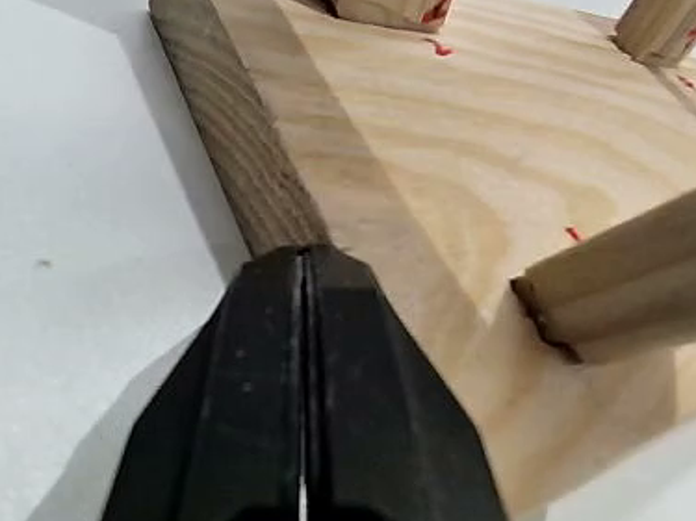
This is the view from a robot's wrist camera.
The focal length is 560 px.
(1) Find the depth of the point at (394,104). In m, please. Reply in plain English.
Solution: Measured from the camera, the point at (394,104) is 0.135 meters away.
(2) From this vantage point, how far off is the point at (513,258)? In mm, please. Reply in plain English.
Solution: In camera coordinates, the point at (513,258) has a depth of 120 millimeters.
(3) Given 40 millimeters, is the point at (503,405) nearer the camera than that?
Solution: No
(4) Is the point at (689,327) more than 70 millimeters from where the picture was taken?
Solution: Yes
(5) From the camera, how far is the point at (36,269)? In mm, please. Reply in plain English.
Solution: The point at (36,269) has a depth from the camera of 100 millimeters.
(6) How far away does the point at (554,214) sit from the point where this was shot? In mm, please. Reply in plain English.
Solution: The z-distance from the camera to the point at (554,214) is 138 millimeters.
